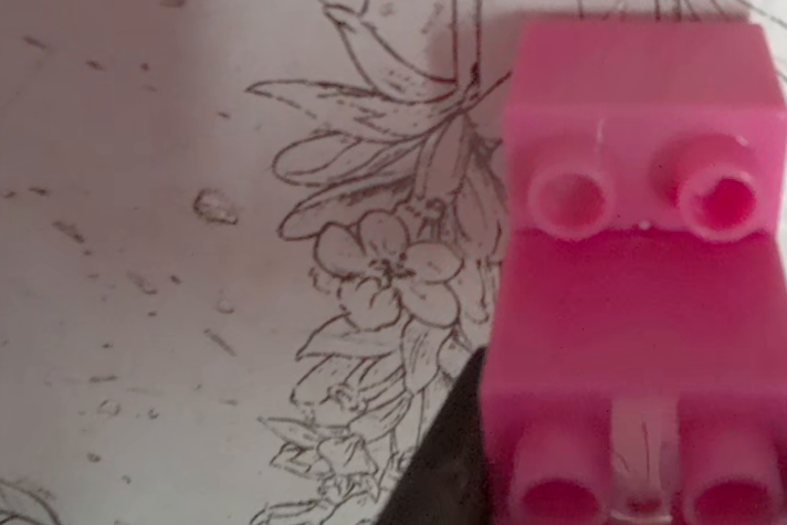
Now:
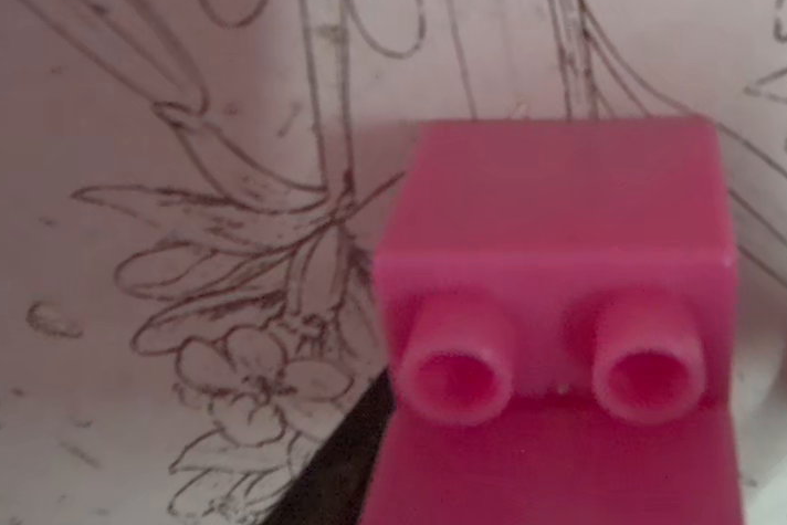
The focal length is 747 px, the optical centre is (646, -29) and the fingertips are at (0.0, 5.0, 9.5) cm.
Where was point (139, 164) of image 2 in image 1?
[306, 59]
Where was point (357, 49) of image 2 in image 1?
out of view
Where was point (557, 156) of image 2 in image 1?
[647, 39]
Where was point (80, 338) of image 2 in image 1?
[235, 224]
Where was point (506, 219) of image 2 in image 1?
[618, 77]
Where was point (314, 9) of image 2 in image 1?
out of view
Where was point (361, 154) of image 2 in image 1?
[488, 48]
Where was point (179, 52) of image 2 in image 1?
out of view
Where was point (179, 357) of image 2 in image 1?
[318, 242]
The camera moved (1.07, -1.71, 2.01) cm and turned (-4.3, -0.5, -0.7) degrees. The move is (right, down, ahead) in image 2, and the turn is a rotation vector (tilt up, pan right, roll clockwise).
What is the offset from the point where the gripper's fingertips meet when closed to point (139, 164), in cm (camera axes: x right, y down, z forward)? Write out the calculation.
Match in image 1: (306, 59)
Lens distortion: small
Corrected for the turn = (306, 59) rotated by (4.3, 0.5, 0.7) degrees = (315, -2)
Parallax in x = 315 - 139 = 176 px
Pixels from centre = 315 - 646 = -331 px
Depth = (focal length × move right - pixels from centre × move ahead) / parallax = (747 × 1.07 - (-331) × 2.01) / 176 = (799.29 - (-665.31)) / 176 = 1464.6 / 176 = 8.3 cm
Right of the camera = (x - centre x) × depth / focal length = (139 - 646) × 8.3 / 747 = -5.6 cm
Down from the camera = (y - centre y) × depth / focal length = (164 - (-29)) × 8.3 / 747 = 2.1 cm
Offset = (right, down, depth) - fingertips = (-5.6, 2.1, 8.3) - (0.0, 5.0, 9.5) = (-5.6, -2.9, -1.2) cm
Is that point where the fingertips would close? no
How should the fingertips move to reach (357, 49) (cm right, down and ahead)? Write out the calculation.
Match in image 1: out of view, so can't triangulate
Depth ≈ 7.8 cm
Right of the camera = (x - centre x) × depth / focal length = (357 - 646) × 7.8 / 747 = -3.0 cm
Down from the camera = (y - centre y) × depth / focal length = (49 - (-29)) × 7.8 / 747 = 0.8 cm
Offset = (right, down, depth) - fingertips = (-3.0, 0.8, 7.8) - (0.0, 5.0, 9.5) = (-3.0, -4.2, -1.7) cm
Is that point where the fingertips would close? no
